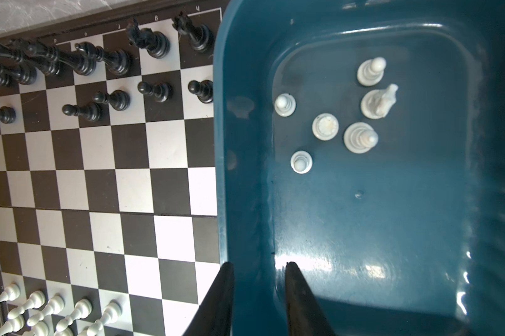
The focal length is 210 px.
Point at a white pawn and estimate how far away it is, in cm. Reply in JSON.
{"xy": [370, 70], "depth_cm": 13.2}
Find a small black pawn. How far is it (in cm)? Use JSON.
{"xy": [118, 99], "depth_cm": 16.6}
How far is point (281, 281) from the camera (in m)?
0.172
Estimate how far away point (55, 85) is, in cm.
19.2
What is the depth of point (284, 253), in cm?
17.0
